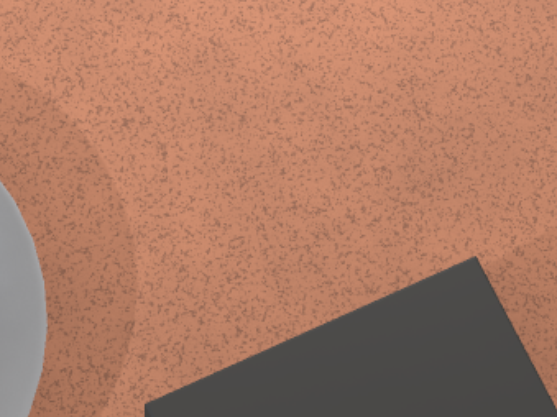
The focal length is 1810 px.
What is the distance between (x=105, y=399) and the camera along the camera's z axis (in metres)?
0.542

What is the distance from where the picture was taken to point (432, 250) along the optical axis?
0.565 meters

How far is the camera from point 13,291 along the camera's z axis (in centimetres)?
53.3

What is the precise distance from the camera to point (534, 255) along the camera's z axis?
0.567 meters

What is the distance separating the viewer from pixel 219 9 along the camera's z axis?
0.586m

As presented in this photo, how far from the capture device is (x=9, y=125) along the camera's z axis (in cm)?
56.8

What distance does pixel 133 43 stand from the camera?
58.0cm

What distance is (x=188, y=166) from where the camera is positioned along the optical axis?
0.568 metres
